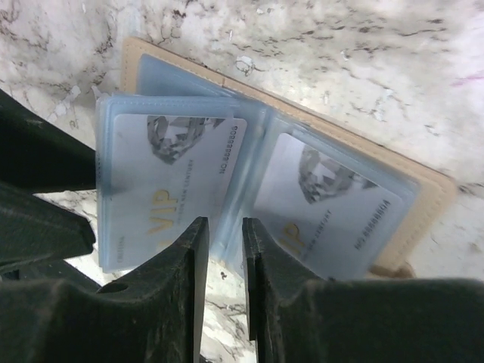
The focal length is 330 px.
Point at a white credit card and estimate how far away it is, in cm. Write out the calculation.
Pixel: (324, 211)
Edges: (262, 181), (381, 248)
Size in the image = √((381 - 262)² + (248 - 181)²) = 137 px
Physical size ≈ 5.6 cm
Distance from the camera = focal length · physical size / size in the image = 330 · 5.6 / 137 = 13.5 cm
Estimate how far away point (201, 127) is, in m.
0.135
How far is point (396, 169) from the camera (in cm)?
12.4
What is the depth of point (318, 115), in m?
0.133
